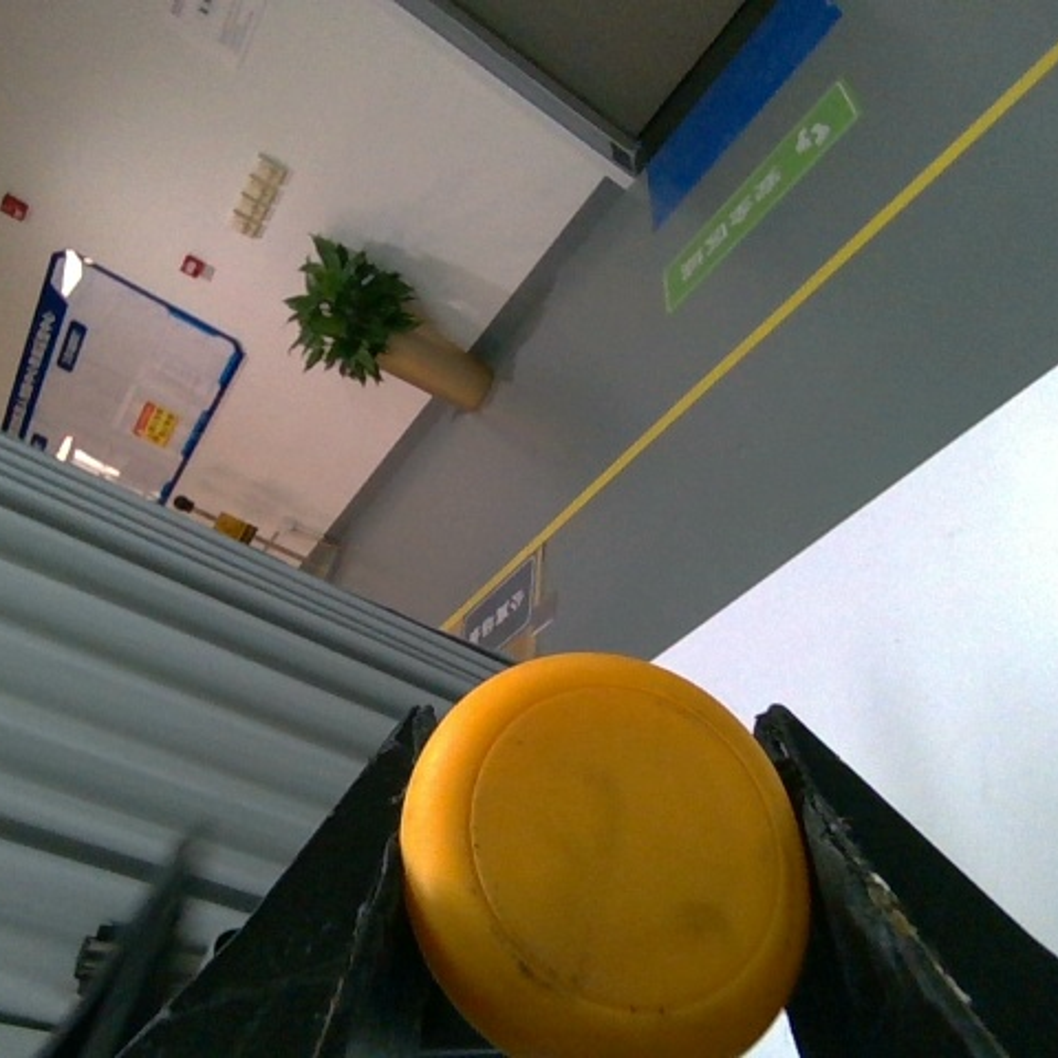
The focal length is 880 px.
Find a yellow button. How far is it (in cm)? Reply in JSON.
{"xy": [605, 854], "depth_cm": 7.5}
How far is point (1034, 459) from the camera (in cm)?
46.3
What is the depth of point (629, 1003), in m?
0.069
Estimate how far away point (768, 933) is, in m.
0.074
